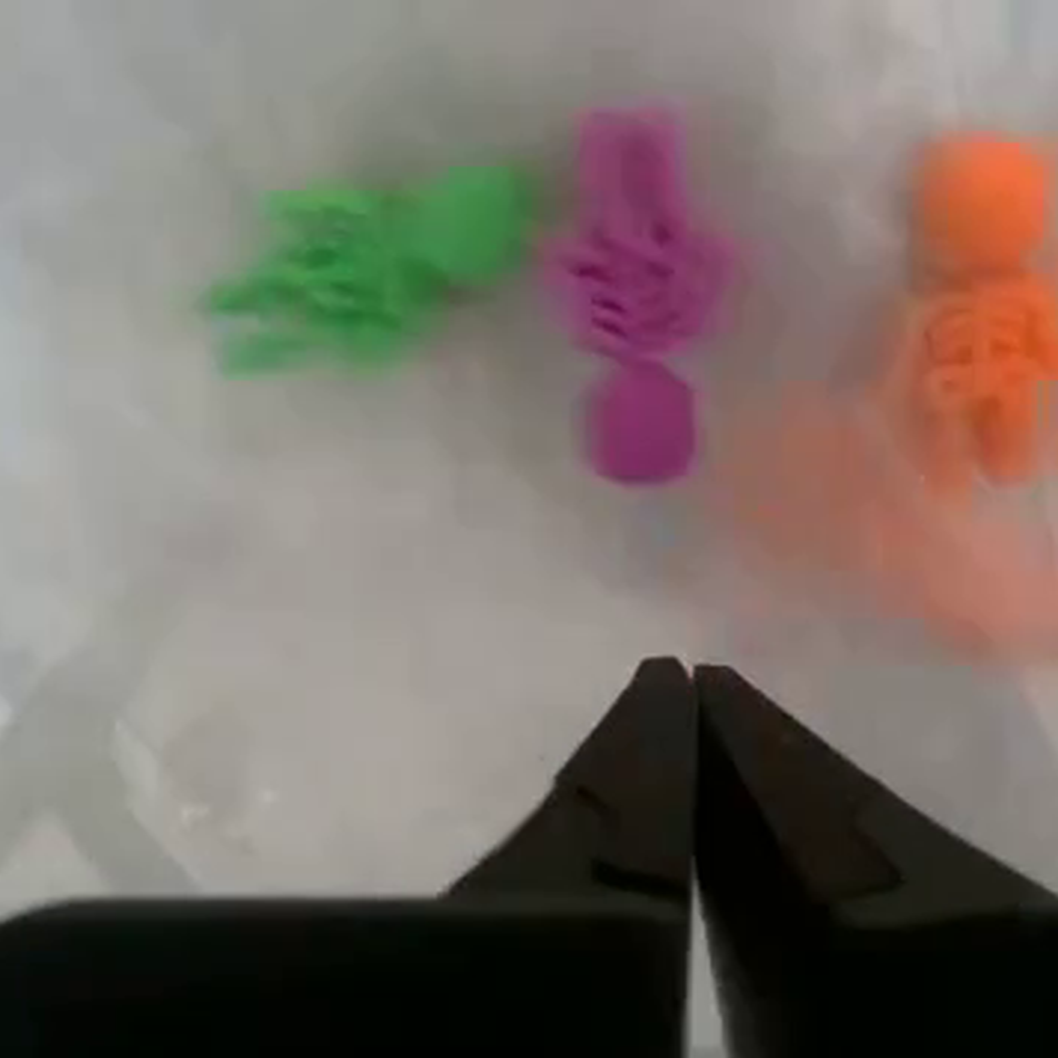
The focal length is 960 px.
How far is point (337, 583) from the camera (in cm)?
11.7
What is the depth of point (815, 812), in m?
0.07
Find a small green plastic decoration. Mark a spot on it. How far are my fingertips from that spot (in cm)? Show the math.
Where the fingertips would meet: at (690, 701), depth: about 10.9 cm
Small green plastic decoration: at (375, 251), depth: about 9.8 cm
Ahead = object depth - fingertip depth = 9.8 - 10.9 = -1.1 cm
Right of the fingertips: about -3.3 cm
Down from the fingertips: about -4.8 cm
Total distance = sqrt(ahead^2 + right^2 + down^2) = sqrt((-1.1)^2 + (-3.3)^2 + (-4.8)^2) = 5.9 cm
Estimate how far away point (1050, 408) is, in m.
0.11
